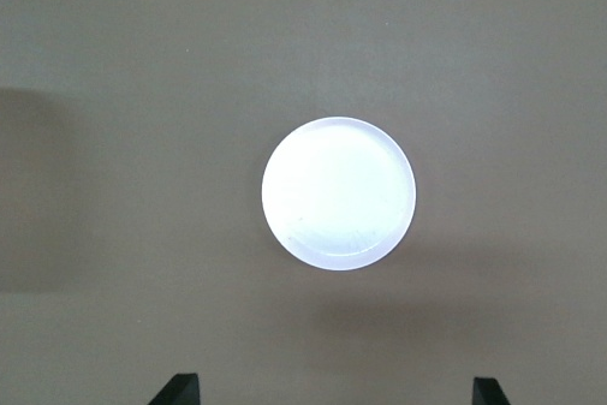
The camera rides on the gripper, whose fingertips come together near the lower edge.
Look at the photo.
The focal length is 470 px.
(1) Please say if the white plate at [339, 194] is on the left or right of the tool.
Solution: left
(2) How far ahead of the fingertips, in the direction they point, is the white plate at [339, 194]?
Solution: about 0.41 m
